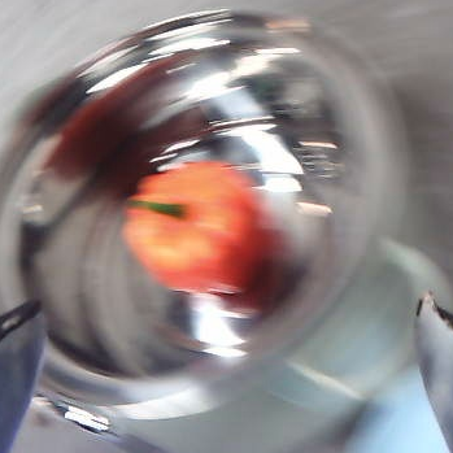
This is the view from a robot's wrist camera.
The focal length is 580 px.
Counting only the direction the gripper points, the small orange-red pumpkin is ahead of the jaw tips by 174 mm.
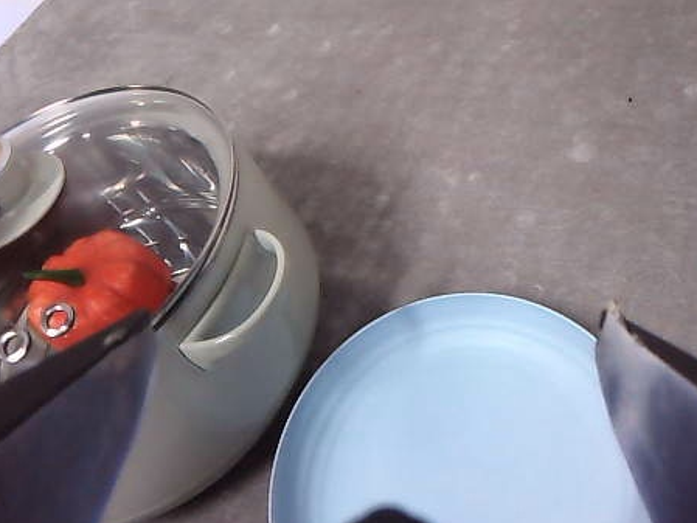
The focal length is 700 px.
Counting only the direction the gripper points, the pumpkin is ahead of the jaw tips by 237 mm.
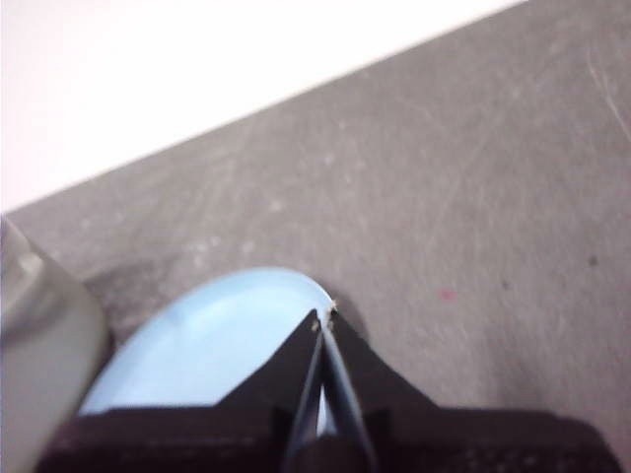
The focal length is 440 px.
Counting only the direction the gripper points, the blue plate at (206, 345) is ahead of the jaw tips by 183 mm.
